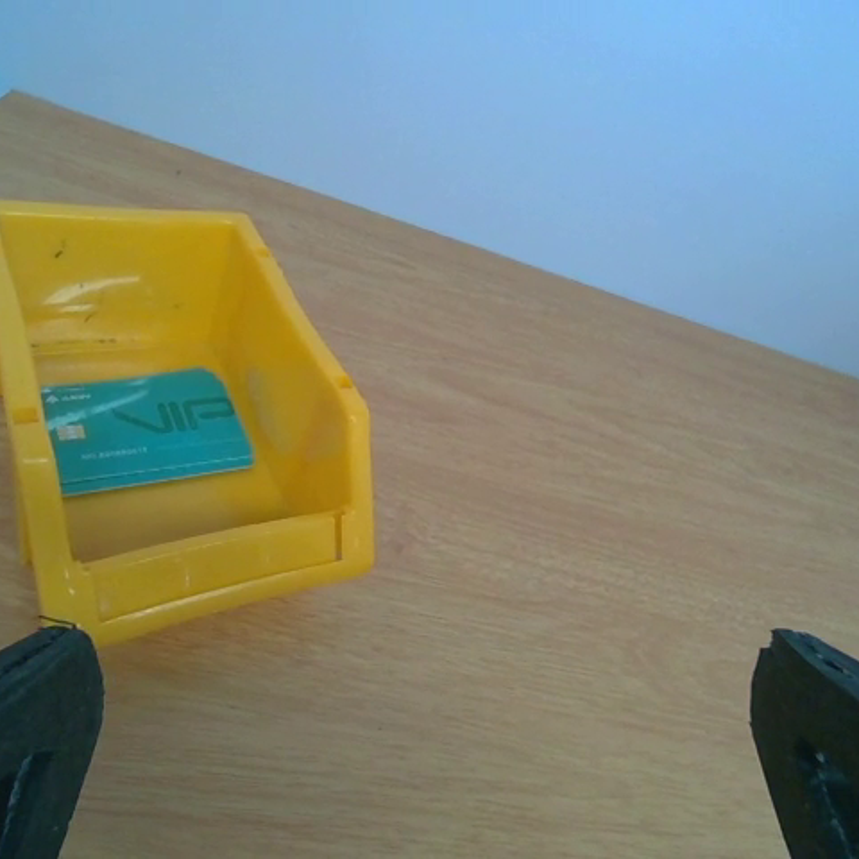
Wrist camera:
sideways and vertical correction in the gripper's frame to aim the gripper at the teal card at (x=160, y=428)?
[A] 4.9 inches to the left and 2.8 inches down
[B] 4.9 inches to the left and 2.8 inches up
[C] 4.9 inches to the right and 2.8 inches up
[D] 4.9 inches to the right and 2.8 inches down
A

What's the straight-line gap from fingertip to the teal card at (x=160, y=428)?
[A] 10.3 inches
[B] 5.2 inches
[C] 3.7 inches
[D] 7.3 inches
A

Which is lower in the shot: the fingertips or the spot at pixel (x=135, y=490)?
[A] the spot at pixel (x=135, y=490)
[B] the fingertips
B

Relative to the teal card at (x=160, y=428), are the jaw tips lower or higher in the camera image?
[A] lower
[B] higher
A

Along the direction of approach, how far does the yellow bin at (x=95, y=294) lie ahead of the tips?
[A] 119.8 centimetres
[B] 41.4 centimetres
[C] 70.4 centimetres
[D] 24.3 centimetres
D

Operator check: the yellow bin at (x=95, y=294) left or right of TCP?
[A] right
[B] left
B

